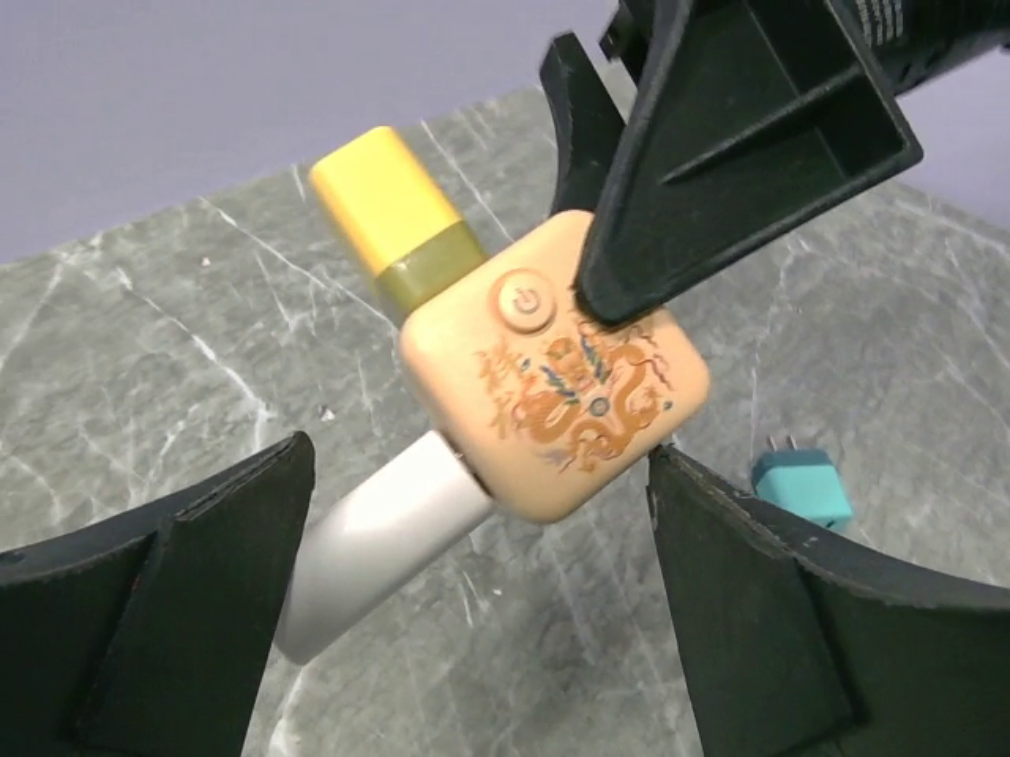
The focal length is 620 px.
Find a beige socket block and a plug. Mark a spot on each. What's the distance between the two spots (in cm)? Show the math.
Beige socket block: pixel (553, 401), depth ≈ 13.5 cm
Plug: pixel (797, 480), depth ≈ 35.1 cm
Difference across the image ≈ 16.6 cm
Depth difference = 35.1 - 13.5 = 21.6 cm
Total distance = √(difference across the image² + depth difference²) = √(16.6² + 21.6²) = 27.2 cm
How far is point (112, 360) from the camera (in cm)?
42.4
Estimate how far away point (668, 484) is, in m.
0.13
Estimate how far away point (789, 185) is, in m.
0.14
